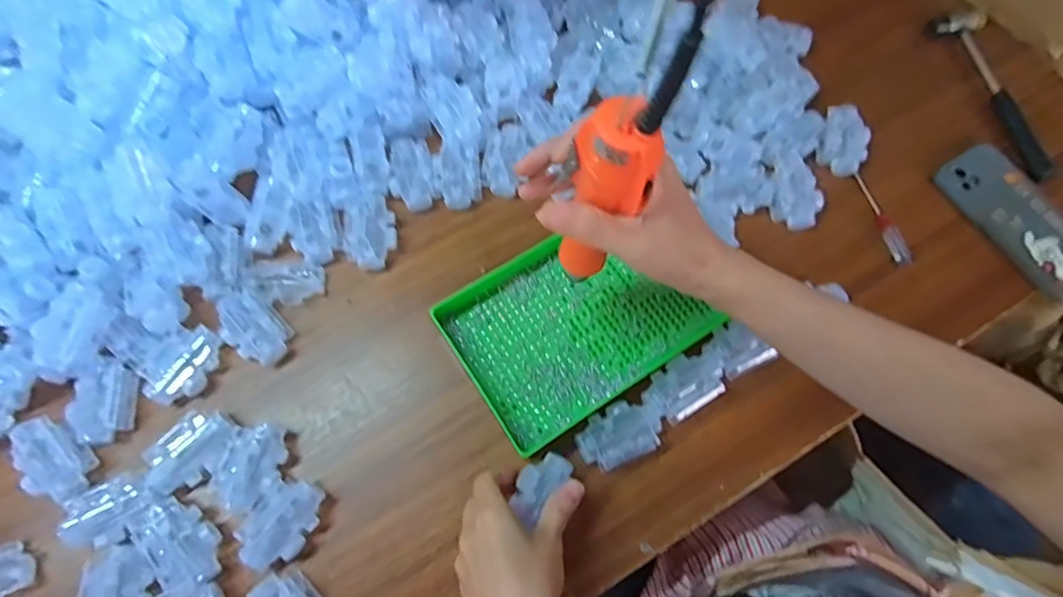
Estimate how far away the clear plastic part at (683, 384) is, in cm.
49.9
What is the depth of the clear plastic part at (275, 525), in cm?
46.0
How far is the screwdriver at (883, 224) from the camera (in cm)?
57.2
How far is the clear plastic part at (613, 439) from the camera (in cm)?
48.9
